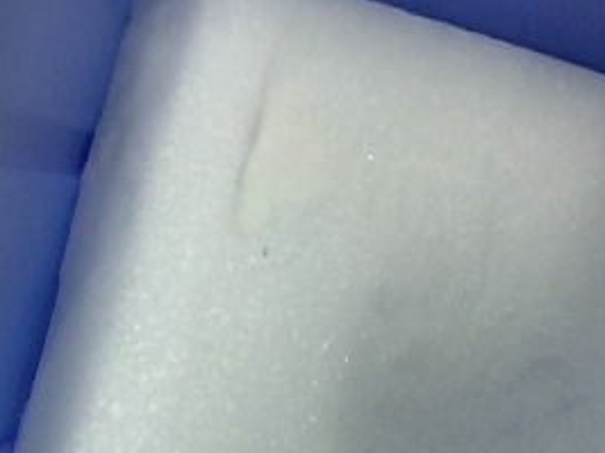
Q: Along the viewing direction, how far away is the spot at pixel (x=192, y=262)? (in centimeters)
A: 27.4 centimeters, roughly.
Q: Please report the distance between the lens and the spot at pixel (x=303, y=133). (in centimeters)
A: Close to 27.2 centimeters.
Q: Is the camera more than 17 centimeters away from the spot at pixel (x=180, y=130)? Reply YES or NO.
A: YES
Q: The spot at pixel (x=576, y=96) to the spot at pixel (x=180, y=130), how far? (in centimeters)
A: Roughly 10.0 centimeters in a straight line.
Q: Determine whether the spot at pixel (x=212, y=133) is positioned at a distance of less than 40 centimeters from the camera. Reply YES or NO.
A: YES
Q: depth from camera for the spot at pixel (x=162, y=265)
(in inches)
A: Roughly 10.8 inches from the viewpoint.
